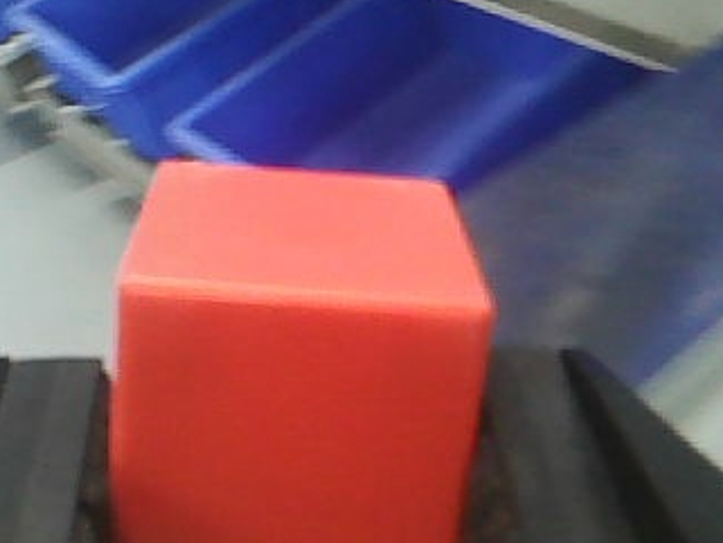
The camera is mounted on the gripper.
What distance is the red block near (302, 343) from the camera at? 106 mm
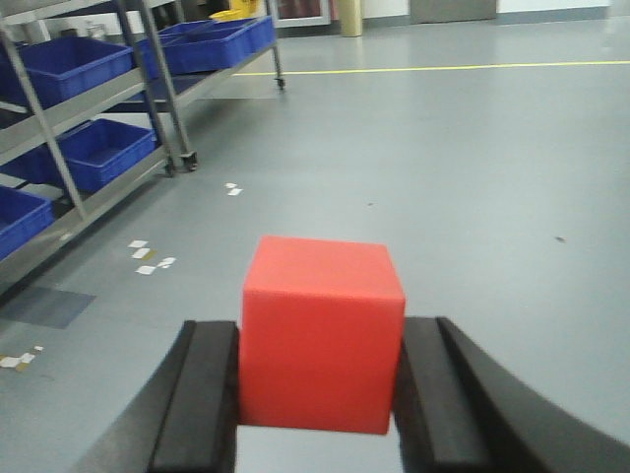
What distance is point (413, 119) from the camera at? 2789 mm
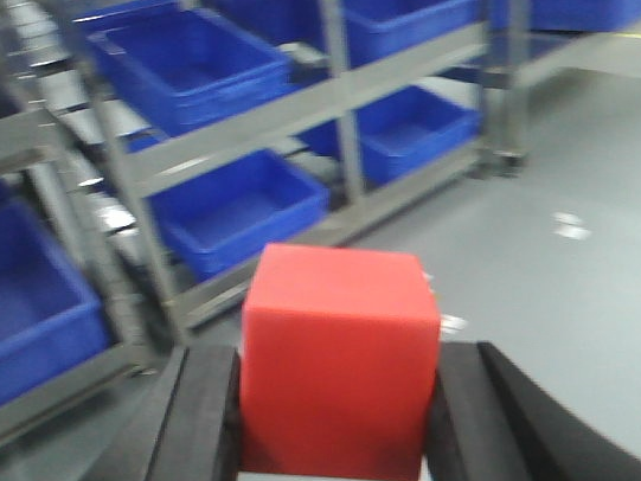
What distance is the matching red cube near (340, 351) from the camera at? 101 mm
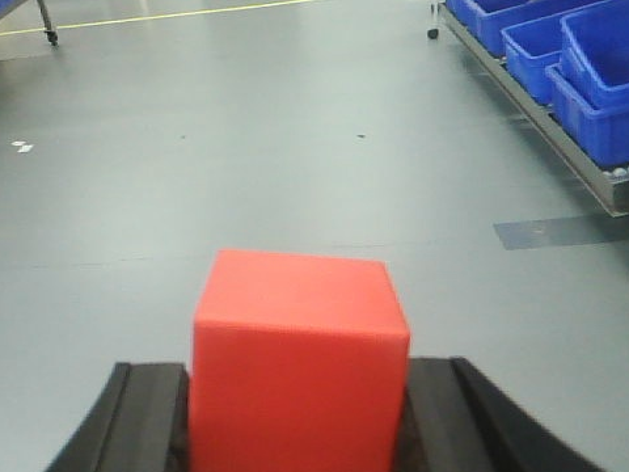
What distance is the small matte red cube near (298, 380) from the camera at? 105 mm
